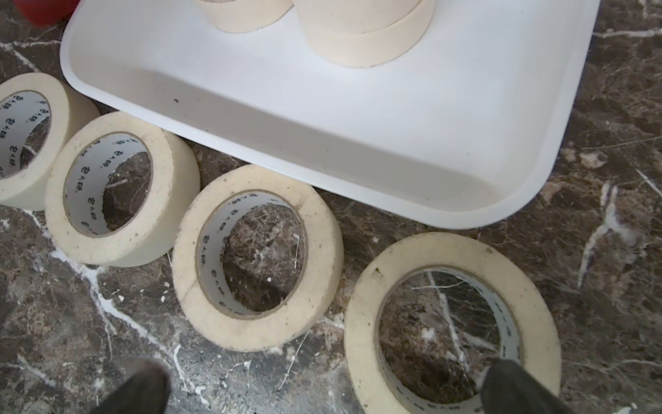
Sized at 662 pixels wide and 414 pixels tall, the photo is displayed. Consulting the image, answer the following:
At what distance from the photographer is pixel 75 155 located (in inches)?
10.57

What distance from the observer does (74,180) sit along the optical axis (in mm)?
270

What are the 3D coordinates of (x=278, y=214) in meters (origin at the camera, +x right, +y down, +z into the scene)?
(-0.042, 0.005, 0.264)

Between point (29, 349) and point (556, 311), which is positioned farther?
point (29, 349)

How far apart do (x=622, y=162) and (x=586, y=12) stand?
105 mm

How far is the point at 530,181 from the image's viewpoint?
0.165 m

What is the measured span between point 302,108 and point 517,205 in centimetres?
17.9

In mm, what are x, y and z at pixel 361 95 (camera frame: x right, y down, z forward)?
(25, -86, 269)

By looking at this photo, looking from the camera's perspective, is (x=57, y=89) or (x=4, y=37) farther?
(x=4, y=37)

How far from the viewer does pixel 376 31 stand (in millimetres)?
234

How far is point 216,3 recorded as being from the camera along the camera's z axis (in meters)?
0.273

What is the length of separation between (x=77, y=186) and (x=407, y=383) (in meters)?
0.294

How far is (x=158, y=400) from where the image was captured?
0.094 meters

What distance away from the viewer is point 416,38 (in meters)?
0.264

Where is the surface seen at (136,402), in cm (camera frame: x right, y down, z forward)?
(-4.7, 4.4, 8.2)

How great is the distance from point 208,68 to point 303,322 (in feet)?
0.769

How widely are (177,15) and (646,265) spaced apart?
427 mm

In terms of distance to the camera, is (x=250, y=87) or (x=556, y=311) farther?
(x=250, y=87)

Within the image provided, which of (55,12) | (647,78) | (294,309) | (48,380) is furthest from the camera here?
(55,12)

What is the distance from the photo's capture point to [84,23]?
10.04 inches

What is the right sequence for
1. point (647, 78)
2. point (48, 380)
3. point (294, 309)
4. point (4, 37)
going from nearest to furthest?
point (294, 309) < point (647, 78) < point (48, 380) < point (4, 37)

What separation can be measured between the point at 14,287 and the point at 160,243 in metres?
0.159

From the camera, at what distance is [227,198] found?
0.771 feet
